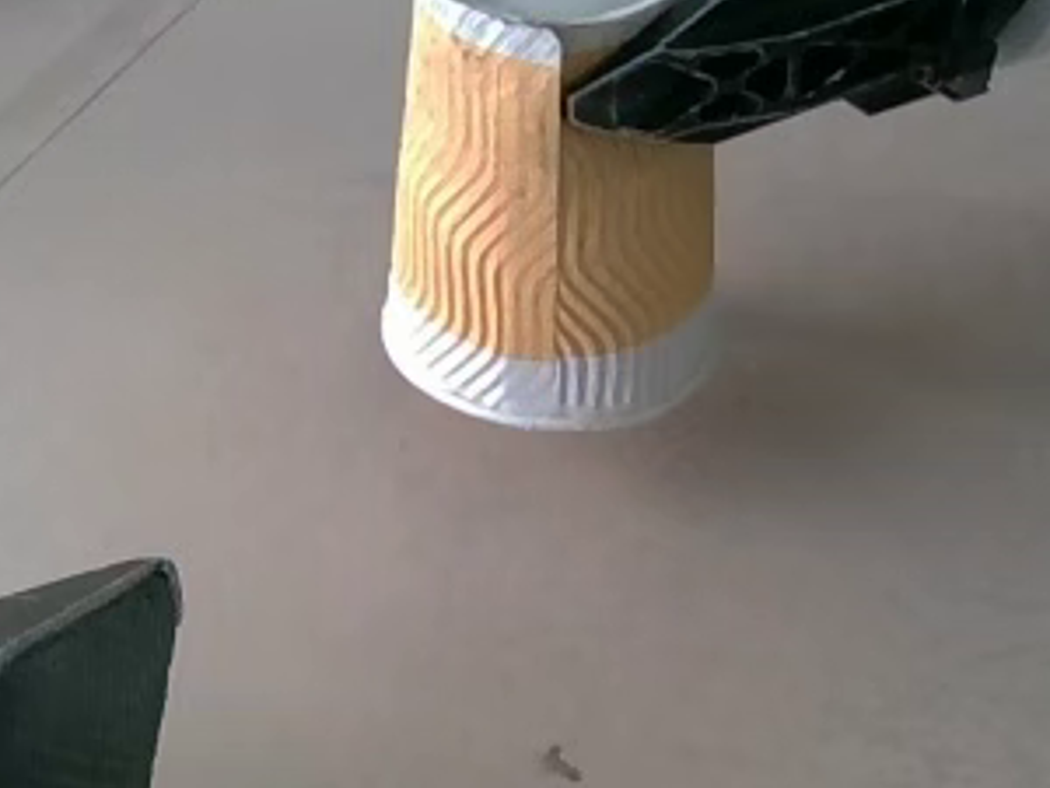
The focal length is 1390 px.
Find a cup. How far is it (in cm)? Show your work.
Position in the image: (551, 243)
Edges: (400, 166), (712, 166)
Apparent size = 712 - 400 = 312 px
Actual size: about 6.3 cm
Depth = focal length * actual size / apparent size = 1390 * 6.3 / 312 = 28.1 cm
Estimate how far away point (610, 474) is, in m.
0.302
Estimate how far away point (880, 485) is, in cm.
29.6
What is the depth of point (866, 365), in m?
0.321
